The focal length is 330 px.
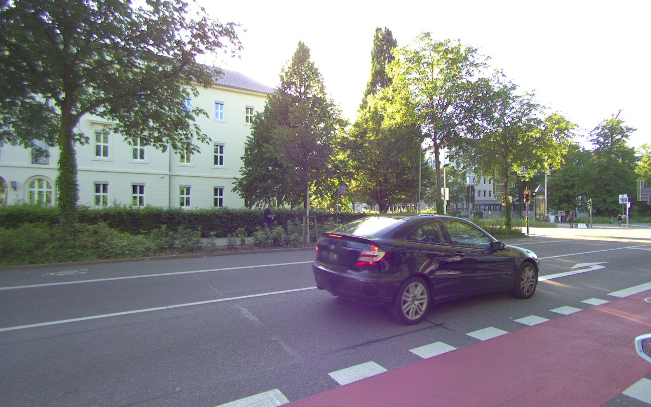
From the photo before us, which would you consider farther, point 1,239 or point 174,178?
point 174,178

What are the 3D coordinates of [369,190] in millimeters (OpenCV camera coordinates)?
(3662, -1270, 29299)

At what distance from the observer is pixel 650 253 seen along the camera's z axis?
11243mm

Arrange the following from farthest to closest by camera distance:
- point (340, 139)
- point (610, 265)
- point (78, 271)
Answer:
point (340, 139) → point (610, 265) → point (78, 271)

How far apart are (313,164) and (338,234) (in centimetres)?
1112

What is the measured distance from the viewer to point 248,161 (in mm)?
25708

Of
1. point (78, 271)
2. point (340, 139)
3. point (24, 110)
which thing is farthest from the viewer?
point (340, 139)

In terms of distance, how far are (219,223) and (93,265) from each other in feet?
29.8

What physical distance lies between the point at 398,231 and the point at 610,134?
63.5 m

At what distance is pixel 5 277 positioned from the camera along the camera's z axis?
745cm

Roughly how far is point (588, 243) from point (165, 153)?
30793 mm

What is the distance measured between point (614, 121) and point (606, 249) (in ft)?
174

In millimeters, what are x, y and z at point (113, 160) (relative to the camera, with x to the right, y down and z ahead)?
(-17959, -3675, 27892)

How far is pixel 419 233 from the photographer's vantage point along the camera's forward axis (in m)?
4.76

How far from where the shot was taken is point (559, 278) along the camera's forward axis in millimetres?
7247

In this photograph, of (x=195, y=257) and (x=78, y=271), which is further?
(x=195, y=257)

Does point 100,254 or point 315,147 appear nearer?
point 100,254

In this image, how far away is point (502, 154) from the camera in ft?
72.8

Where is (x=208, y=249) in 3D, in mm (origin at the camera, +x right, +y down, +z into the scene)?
(-4330, 1496, 12043)

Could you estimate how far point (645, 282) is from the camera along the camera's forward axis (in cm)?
698

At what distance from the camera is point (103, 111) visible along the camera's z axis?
1166 centimetres

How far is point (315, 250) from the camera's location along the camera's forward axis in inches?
167

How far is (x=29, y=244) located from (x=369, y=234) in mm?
10876
